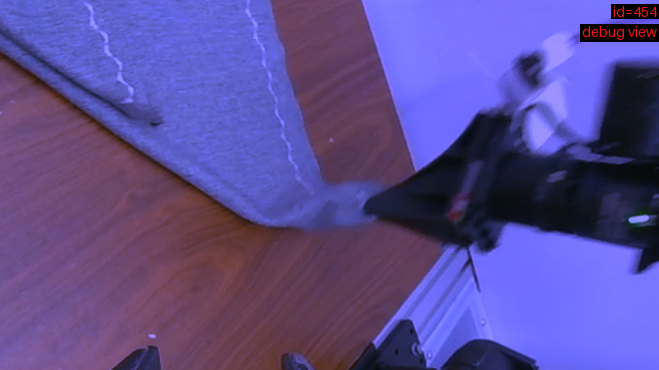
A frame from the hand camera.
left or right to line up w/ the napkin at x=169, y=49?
Left
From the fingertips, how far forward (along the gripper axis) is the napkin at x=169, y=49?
33 centimeters
